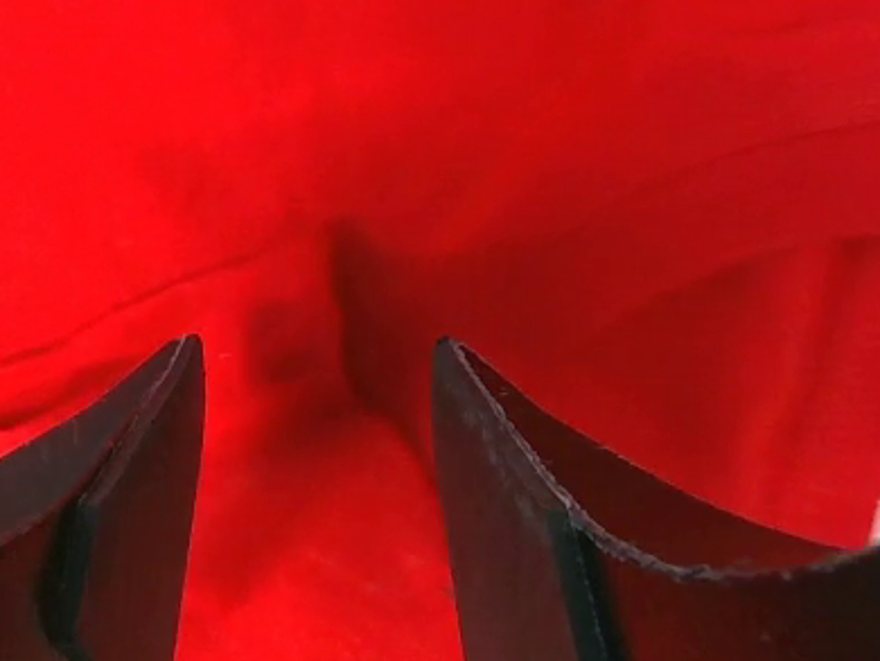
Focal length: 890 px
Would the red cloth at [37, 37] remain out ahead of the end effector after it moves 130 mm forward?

no

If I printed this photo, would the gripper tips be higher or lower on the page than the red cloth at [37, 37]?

lower

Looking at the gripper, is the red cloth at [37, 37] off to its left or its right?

left

